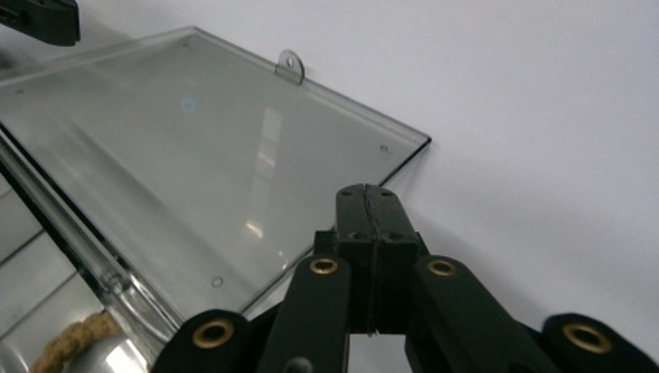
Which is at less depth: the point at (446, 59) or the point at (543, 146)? point at (543, 146)
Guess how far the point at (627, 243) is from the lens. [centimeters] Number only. 12.3
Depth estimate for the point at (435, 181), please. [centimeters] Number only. 14.8
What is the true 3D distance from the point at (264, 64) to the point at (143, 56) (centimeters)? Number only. 9.1
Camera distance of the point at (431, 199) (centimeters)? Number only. 14.3
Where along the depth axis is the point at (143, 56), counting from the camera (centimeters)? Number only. 23.0
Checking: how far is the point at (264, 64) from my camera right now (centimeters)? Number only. 20.8
